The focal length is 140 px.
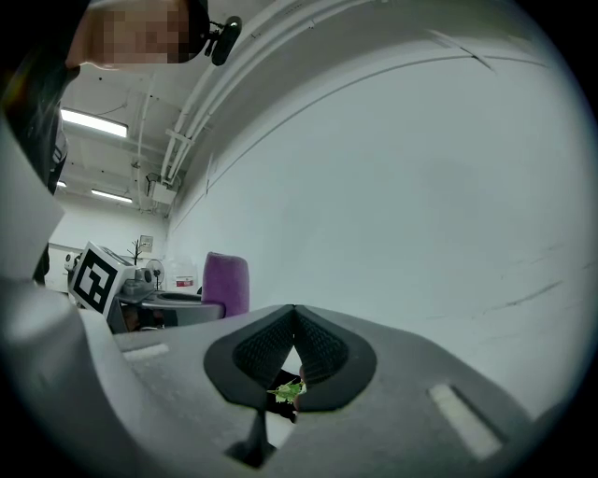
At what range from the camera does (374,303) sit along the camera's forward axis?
36.8cm

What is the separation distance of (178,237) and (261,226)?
241.6 centimetres

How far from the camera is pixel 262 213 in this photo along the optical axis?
0.736m

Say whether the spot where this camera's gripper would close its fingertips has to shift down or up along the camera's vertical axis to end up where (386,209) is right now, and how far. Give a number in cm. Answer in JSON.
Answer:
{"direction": "up", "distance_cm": 13.6}

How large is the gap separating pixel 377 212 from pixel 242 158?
1055 mm

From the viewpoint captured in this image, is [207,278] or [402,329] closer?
[207,278]

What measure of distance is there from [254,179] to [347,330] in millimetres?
914

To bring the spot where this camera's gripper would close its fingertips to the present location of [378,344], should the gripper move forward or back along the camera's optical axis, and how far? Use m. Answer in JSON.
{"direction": "back", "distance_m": 0.054}

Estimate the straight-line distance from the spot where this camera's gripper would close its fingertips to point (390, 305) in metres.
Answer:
0.391

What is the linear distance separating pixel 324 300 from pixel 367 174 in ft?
1.512

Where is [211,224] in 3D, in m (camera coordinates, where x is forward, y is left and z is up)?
(1.168, 0.766, 0.110)

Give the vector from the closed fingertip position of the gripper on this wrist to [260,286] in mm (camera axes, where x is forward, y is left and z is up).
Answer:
(560, 172, -192)

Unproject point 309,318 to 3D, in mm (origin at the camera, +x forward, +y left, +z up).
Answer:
(83, -9, -53)

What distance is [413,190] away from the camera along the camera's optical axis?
340 mm

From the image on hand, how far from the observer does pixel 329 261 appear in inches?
18.74

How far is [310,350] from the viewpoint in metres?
0.080

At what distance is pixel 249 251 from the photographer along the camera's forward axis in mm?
761

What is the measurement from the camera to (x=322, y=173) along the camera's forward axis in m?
0.542

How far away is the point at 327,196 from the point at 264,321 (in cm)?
50.2

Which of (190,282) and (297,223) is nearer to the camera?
(297,223)

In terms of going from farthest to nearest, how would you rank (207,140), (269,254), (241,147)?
(207,140) → (241,147) → (269,254)

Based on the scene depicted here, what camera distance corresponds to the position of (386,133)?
39.7cm

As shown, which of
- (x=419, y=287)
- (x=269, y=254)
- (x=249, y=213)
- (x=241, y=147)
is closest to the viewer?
(x=419, y=287)

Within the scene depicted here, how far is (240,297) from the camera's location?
0.180 meters

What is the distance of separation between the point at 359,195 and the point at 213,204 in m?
1.258

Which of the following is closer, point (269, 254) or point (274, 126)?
point (269, 254)

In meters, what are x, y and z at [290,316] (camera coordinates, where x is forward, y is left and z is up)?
(0.095, 0.005, -0.058)
